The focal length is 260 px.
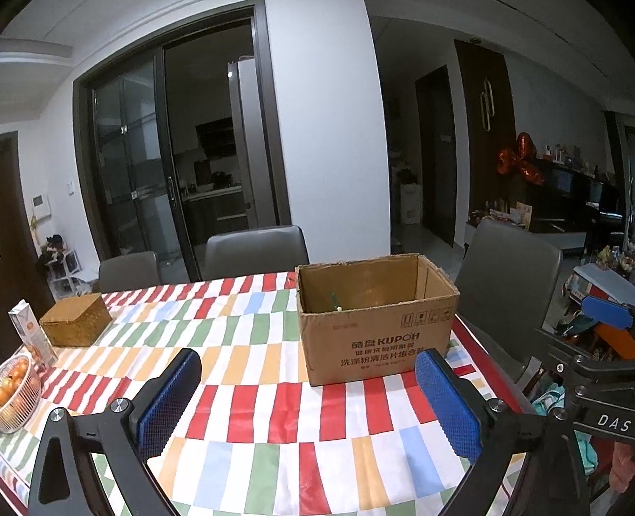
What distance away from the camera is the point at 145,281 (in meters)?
0.822

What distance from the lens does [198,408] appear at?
0.344 m

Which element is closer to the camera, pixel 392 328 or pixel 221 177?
pixel 392 328

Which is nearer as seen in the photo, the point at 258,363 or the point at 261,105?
the point at 258,363

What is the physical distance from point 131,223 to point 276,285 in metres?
1.544

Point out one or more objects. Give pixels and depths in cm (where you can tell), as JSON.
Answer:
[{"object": "woven box", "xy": [76, 319]}, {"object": "juice carton", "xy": [29, 334]}, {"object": "open brown cardboard box", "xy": [379, 323], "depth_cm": 33.3}]

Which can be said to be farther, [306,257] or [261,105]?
[261,105]

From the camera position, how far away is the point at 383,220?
1540mm

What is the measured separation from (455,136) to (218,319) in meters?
2.777

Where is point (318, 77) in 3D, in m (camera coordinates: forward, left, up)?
(1.199, -0.016, 1.003)

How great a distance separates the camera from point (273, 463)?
258 millimetres

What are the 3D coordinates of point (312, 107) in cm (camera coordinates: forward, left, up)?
(126.7, 1.9, 83.3)

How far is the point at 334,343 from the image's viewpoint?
1.125ft

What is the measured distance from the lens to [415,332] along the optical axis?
1.136 ft

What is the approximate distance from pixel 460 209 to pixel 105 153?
3281 millimetres

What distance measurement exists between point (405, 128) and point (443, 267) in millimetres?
2336

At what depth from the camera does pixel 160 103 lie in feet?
4.073

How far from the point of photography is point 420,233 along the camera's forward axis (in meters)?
3.304
